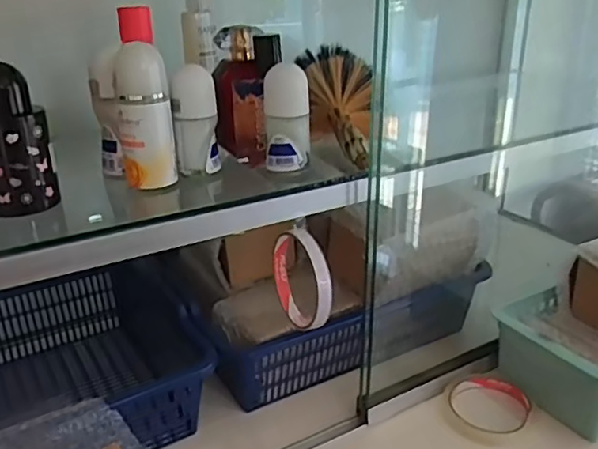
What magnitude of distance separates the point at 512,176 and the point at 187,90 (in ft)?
5.773

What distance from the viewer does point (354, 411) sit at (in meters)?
0.577

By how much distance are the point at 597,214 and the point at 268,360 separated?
739mm

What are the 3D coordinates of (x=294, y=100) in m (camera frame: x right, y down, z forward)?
(-0.003, -0.099, 0.468)

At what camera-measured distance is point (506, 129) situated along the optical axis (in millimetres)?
2006

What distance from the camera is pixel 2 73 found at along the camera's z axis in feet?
1.297

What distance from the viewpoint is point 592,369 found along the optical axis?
20.27 inches

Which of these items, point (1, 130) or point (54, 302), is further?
point (54, 302)

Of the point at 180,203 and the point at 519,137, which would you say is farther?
the point at 519,137

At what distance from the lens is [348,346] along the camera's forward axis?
1.844ft

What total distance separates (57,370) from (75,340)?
0.206 ft

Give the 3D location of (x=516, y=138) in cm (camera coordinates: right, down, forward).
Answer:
(74.0, -29.2, 199.0)

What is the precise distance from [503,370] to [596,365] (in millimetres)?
114

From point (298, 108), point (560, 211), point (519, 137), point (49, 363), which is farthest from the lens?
point (519, 137)

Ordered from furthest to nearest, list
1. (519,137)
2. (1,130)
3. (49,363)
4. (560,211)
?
(519,137) > (560,211) > (49,363) > (1,130)

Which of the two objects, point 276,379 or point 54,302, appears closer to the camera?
point 276,379

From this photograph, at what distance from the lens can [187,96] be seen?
1.516 feet

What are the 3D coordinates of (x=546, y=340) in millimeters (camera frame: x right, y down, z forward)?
(230, 108, 543)

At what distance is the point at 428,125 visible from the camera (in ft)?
7.638

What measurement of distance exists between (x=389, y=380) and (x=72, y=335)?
385 mm

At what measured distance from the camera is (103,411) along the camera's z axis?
0.465 metres

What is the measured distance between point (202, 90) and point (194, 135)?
0.118ft

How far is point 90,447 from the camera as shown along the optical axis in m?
0.460
